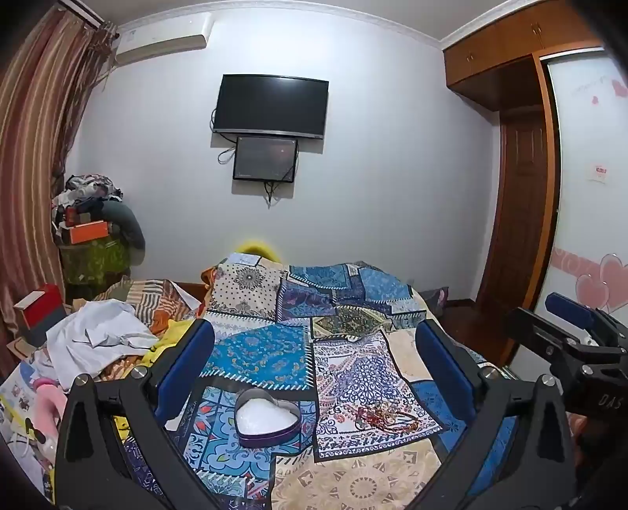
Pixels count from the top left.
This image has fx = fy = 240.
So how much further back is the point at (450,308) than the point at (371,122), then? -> 0.55 meters.
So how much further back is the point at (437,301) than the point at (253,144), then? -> 0.26 meters.
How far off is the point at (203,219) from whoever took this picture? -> 1.53 meters.
